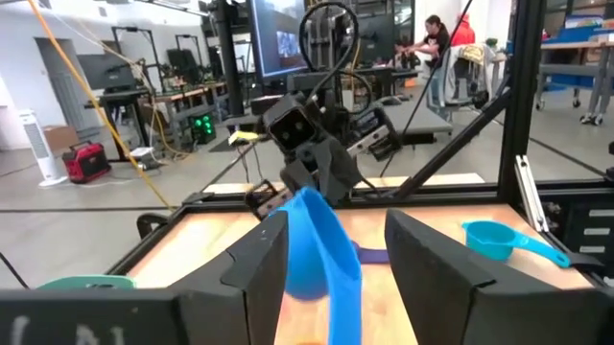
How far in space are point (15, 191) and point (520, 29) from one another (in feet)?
16.850

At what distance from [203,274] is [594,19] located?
217.30 inches

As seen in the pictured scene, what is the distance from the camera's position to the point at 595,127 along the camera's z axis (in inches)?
136.53

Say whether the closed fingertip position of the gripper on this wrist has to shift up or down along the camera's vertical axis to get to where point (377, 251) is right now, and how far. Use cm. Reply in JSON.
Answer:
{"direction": "down", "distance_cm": 11.0}

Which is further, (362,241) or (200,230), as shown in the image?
(200,230)

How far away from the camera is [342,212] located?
0.680 metres

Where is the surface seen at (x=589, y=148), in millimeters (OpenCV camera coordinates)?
(2632, -257, 2890)

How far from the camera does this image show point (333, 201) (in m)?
0.286

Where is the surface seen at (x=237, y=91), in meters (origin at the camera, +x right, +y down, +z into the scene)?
(-0.263, -0.307, 1.134)

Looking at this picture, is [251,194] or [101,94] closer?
[251,194]

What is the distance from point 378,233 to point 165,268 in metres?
0.391

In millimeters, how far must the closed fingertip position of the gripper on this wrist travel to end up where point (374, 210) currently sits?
582

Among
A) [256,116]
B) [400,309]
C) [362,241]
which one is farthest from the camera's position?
[256,116]

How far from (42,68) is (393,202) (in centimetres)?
658.1

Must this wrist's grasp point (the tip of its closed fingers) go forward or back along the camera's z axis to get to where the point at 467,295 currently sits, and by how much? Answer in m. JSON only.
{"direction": "back", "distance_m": 0.049}

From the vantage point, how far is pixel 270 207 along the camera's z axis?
359mm

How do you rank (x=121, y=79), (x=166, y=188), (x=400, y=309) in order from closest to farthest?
(x=400, y=309), (x=166, y=188), (x=121, y=79)

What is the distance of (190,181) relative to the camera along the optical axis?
137.17 inches

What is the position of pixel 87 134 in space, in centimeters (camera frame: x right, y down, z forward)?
(-368.8, -67.8, 512.0)

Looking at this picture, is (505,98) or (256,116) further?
(256,116)

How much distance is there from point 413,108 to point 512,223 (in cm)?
82.7

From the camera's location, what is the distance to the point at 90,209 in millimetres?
3026

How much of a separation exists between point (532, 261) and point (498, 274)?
51.9 centimetres

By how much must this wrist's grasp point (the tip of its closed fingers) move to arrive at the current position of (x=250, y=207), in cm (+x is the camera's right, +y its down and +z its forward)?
(-7.8, 1.8, 25.4)

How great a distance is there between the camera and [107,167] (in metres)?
4.059

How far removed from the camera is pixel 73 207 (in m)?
3.107

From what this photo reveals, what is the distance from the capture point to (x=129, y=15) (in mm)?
5108
